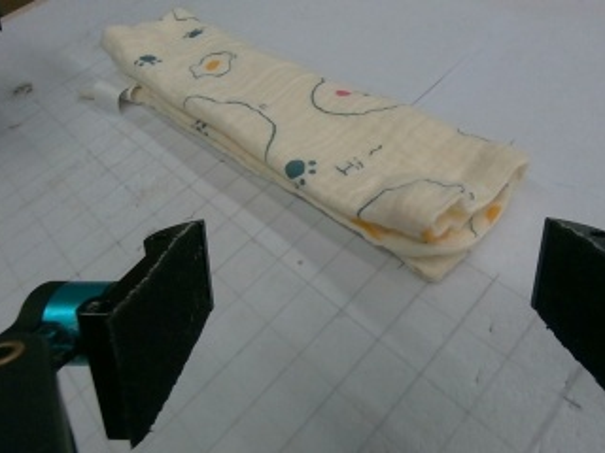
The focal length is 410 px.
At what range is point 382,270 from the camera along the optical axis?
0.170 metres

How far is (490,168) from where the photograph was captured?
16.1cm

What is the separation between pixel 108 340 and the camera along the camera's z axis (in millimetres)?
65

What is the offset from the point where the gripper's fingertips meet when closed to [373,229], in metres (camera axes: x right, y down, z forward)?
(0.013, -0.005, 0.053)

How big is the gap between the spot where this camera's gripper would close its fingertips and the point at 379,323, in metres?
0.056

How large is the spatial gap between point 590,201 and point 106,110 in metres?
0.303

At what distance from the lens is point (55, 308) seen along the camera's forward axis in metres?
0.073

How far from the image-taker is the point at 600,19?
236 mm

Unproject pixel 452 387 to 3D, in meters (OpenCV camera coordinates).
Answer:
(0.051, 0.055, 0.136)

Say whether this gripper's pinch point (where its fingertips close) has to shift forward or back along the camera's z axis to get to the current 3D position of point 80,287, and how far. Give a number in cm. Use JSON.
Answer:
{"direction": "back", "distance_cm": 3.4}

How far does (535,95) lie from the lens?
21.0 centimetres

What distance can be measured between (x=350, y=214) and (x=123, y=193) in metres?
0.143

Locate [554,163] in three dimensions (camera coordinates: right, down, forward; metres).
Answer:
(0.116, -0.029, 0.181)

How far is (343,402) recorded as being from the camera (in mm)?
142

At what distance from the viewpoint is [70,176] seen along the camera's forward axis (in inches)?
10.34

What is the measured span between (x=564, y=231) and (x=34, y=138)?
333mm

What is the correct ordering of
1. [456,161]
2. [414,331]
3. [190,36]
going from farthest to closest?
[190,36] > [456,161] > [414,331]

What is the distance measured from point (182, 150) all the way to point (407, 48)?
15.8 cm

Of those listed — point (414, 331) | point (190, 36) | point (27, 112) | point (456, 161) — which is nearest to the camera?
point (414, 331)

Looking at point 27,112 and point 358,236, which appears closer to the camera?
point 358,236

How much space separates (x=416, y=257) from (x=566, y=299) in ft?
0.246

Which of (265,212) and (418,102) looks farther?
(418,102)

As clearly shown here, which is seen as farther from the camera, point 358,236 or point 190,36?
point 190,36

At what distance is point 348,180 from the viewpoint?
6.75 inches

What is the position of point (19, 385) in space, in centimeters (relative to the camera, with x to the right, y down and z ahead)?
(-3.5, 2.0, 5.3)

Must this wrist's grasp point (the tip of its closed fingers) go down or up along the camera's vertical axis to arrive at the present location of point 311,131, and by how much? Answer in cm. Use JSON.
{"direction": "up", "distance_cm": 5.3}

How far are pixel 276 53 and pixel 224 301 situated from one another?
196 mm
